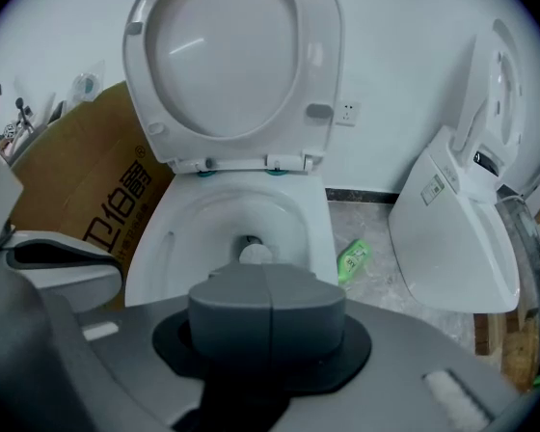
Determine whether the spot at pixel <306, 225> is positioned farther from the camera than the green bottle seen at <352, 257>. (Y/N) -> N
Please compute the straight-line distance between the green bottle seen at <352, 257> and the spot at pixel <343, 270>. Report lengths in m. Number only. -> 0.066
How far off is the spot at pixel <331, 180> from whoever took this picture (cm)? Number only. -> 64.1
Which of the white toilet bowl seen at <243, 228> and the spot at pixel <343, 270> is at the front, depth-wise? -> white toilet bowl seen at <243, 228>
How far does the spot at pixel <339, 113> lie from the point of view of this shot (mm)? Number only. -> 391
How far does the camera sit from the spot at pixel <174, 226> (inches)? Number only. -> 11.1
